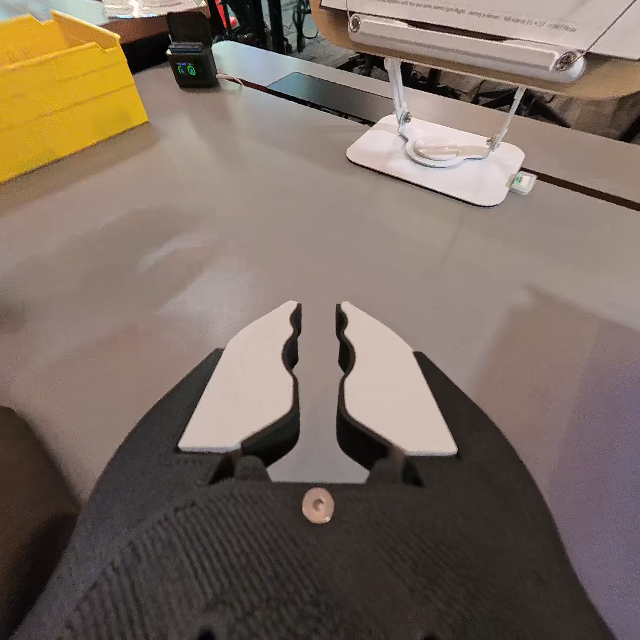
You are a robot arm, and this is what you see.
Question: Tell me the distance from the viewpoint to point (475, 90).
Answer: Estimated at 2114 mm.

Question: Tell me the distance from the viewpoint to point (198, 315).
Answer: Estimated at 260 mm.

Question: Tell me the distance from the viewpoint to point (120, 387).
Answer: Estimated at 224 mm.

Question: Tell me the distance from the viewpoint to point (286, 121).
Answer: Estimated at 458 mm.

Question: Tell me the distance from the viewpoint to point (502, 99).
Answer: Estimated at 1637 mm.

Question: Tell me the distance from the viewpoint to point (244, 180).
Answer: Estimated at 373 mm.

